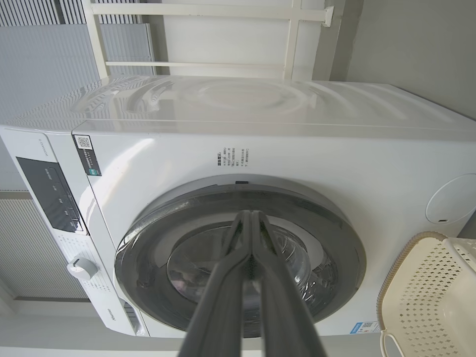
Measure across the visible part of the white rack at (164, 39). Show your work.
Actual size ≈ 79.9 cm
Endpoints: (90, 39), (296, 39)
Apparent size = 296 - 90 = 206 px
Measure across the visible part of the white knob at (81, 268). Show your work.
Actual size ≈ 5.1 cm
Endpoints: (71, 261), (92, 276)
Apparent size = √((92 - 71)² + (276 - 261)²) = 26 px
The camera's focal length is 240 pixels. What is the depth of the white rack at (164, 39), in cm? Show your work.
Depth = focal length × actual size / apparent size = 240 × 79.9 / 206 = 93.1 cm
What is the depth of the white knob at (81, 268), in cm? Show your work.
Depth = focal length × actual size / apparent size = 240 × 5.1 / 26 = 47.1 cm
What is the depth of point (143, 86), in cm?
57.2
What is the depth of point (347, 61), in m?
0.920
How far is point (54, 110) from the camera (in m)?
0.403
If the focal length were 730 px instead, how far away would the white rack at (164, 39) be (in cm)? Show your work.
Depth = focal length × actual size / apparent size = 730 × 79.9 / 206 = 283.1 cm
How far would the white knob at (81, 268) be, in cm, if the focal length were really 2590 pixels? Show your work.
Depth = focal length × actual size / apparent size = 2590 × 5.1 / 26 = 508.0 cm
